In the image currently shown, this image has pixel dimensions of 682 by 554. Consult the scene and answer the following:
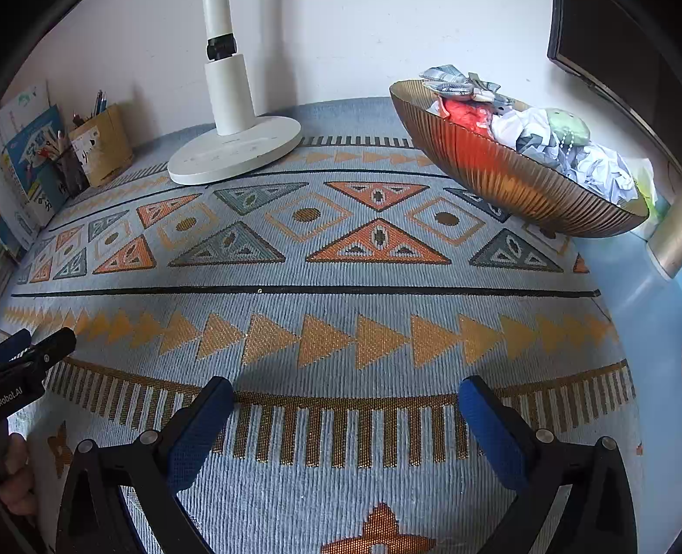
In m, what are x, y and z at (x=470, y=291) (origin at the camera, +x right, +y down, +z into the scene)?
(0.074, 0.007, 0.140)

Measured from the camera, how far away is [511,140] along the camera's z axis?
0.450ft

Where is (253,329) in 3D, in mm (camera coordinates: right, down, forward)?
(-44, 26, 128)

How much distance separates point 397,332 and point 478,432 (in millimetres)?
61

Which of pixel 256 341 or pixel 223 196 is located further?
pixel 223 196

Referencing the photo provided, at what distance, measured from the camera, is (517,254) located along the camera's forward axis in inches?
6.30

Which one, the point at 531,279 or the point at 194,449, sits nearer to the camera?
the point at 194,449

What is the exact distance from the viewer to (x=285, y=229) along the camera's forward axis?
175mm

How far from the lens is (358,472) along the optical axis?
0.086m

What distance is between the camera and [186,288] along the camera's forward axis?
0.479 feet

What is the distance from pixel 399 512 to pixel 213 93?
1.241ft

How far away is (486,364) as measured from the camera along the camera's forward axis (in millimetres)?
113

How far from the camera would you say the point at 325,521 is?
2.84 inches

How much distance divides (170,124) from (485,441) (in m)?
0.507

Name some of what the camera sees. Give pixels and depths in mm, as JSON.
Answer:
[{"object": "red wrapper", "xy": [464, 113], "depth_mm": 150}, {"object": "ribbed amber bowl", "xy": [506, 176], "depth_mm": 128}]

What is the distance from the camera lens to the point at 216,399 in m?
0.088

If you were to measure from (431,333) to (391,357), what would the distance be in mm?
24

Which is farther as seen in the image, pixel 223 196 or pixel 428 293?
pixel 223 196
